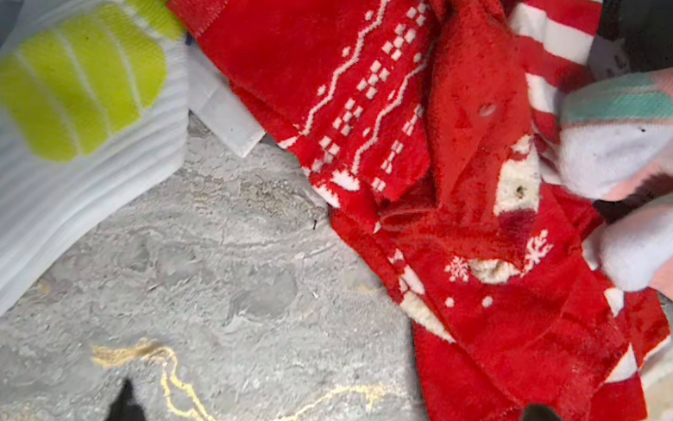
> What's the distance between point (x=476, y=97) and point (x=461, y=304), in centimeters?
10.0
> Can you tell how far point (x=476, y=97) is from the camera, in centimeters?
22.4
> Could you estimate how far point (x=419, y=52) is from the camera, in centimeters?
22.5
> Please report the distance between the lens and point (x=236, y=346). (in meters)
0.263
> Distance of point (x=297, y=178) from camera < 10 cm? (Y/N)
N
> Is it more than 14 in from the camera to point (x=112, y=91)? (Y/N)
N
